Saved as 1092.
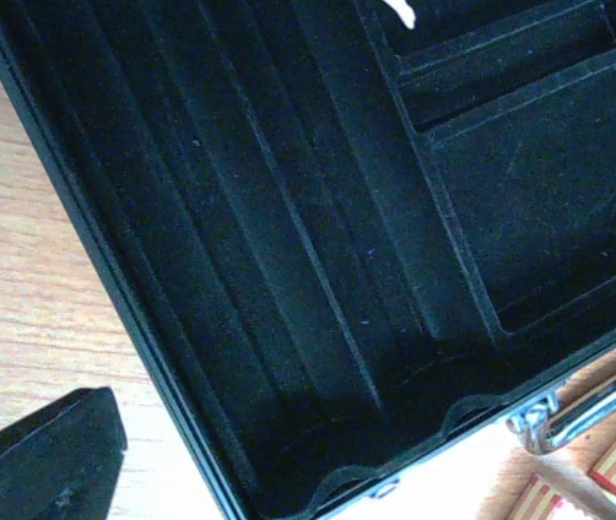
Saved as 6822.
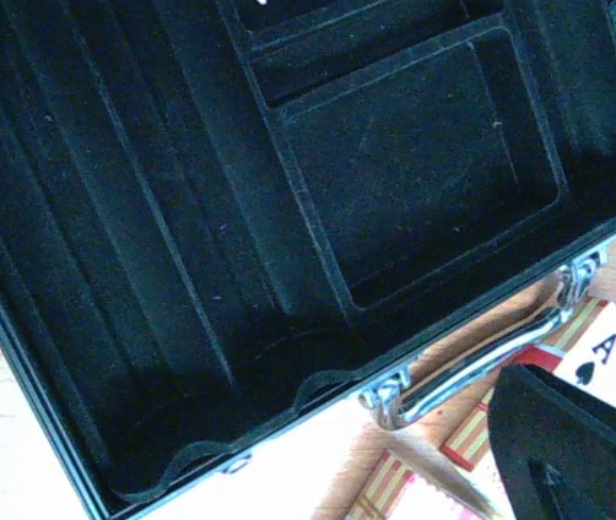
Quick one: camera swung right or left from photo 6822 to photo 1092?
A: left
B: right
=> A
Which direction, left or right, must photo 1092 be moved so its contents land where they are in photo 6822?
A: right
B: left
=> B
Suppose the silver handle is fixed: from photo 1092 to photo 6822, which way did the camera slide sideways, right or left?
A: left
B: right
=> B
